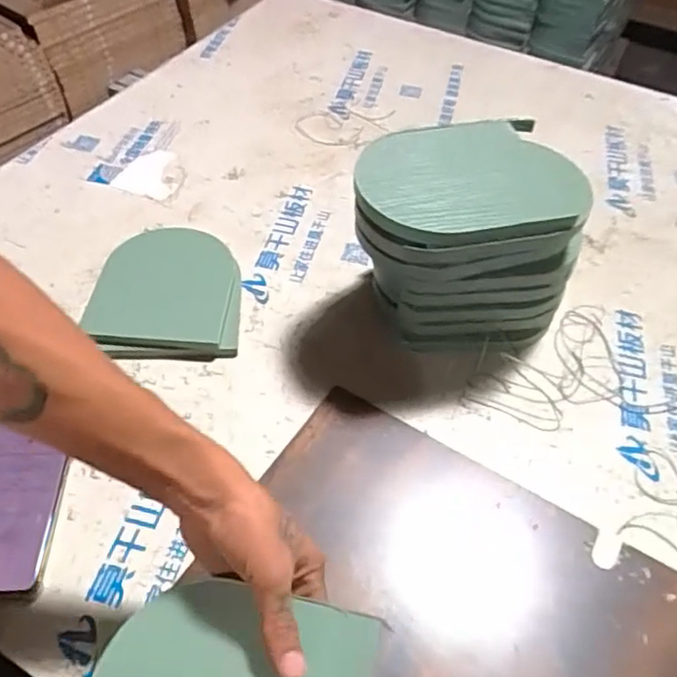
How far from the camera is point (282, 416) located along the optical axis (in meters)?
0.628

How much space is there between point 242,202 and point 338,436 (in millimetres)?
370

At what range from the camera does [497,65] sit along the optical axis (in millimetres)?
1059

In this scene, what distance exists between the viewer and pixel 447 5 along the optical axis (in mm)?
1694

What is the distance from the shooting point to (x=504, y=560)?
21.25 inches

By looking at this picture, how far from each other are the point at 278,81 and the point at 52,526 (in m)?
0.775

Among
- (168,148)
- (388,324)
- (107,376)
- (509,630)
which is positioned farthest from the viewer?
(168,148)

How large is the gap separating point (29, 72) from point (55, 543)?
1085 millimetres

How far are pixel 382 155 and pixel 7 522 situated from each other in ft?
1.494

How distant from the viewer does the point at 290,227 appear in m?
0.807

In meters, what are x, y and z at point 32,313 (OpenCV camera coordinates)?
(-0.176, -0.014, 0.366)

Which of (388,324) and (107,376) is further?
(388,324)

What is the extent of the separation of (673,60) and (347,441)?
96.92 inches

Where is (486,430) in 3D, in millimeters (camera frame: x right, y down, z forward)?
(145, 90, 625)

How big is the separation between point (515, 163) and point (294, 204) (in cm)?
33.4

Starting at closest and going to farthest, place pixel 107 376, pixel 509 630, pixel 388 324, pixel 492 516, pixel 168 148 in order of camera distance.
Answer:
pixel 107 376 < pixel 509 630 < pixel 492 516 < pixel 388 324 < pixel 168 148

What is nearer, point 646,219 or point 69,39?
point 646,219

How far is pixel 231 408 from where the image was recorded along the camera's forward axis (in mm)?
631

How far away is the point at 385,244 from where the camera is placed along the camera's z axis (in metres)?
0.563

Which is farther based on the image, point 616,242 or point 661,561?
point 616,242

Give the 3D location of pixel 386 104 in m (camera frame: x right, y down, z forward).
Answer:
(0.074, -0.363, 0.988)

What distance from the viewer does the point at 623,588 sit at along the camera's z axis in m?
0.527

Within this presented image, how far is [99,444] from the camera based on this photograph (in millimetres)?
389
